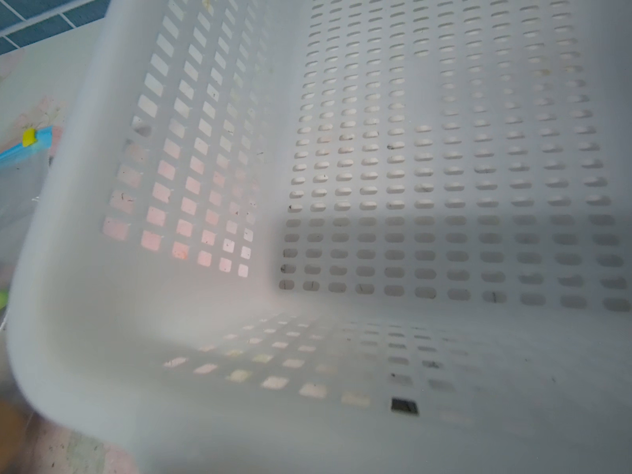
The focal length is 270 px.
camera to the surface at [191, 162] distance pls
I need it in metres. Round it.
about 0.13m

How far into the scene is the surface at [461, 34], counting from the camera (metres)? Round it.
about 0.19m

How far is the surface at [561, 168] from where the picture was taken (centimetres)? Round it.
about 15cm

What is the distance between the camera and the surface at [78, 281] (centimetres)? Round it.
about 8cm

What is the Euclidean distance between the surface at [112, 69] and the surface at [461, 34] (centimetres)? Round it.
about 21cm

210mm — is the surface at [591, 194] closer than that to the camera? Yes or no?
yes

